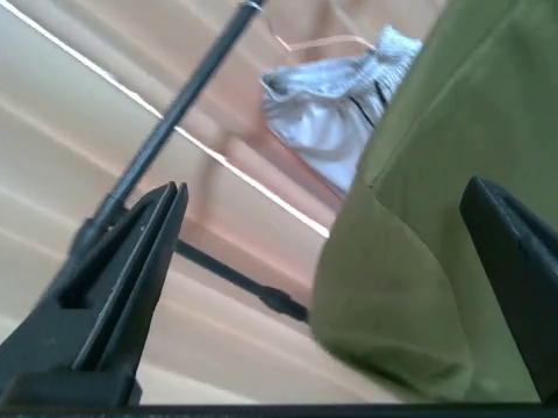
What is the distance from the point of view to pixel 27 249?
23.96 inches

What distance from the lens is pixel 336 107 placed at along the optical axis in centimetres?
59.1

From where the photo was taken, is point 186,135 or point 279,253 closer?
point 186,135

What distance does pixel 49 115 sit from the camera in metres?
0.594

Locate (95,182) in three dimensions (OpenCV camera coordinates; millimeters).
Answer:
(-302, -44, 641)

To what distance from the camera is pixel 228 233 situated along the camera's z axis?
79.4cm

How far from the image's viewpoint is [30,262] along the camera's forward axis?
2.011 feet

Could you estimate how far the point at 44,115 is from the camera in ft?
1.945

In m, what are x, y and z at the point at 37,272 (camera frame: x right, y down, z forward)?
(-0.383, 0.101, 0.620)

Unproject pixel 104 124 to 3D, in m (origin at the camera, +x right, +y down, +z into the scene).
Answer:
(-0.281, -0.136, 0.624)

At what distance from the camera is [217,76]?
0.700 m

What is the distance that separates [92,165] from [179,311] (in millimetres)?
319

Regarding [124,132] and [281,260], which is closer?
[124,132]

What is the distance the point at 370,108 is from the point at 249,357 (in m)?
0.605

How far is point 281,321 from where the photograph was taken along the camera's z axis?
2.848ft

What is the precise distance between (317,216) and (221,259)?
224 millimetres

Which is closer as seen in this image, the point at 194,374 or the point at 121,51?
the point at 121,51

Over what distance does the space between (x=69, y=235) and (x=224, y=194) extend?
0.885 feet

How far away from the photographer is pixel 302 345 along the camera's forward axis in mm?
926

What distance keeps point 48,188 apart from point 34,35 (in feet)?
0.715

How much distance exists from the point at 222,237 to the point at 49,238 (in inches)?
12.06
